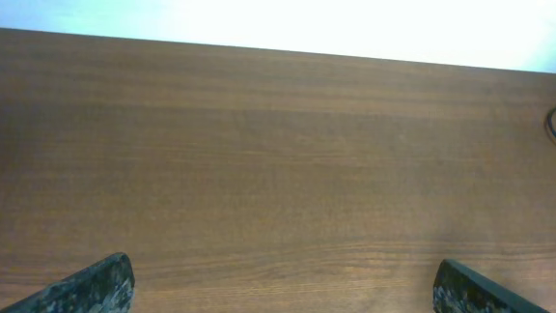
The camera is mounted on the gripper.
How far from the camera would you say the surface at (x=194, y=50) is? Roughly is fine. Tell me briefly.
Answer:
About 59 centimetres from the camera.
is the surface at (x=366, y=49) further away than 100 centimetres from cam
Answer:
no
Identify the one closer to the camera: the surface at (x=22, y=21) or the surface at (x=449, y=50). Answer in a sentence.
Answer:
The nearer one is the surface at (x=22, y=21).
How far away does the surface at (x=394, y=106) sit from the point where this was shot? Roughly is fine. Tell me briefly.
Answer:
Roughly 60 centimetres.
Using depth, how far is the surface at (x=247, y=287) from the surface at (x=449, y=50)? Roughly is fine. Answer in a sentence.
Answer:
It's about 62 centimetres.
